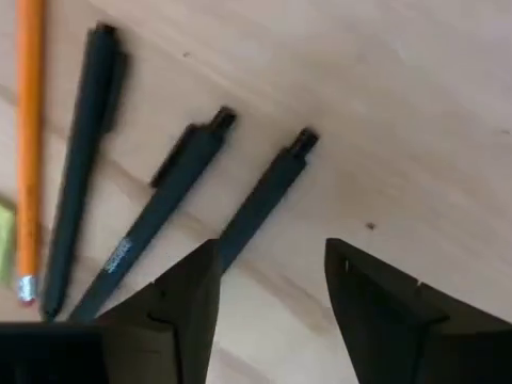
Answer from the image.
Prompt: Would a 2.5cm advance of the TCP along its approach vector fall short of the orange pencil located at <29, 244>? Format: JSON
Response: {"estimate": true}

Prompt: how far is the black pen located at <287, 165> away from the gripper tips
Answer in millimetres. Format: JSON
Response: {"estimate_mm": 28}

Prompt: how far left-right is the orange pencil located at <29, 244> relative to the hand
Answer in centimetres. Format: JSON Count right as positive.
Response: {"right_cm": -10.3}

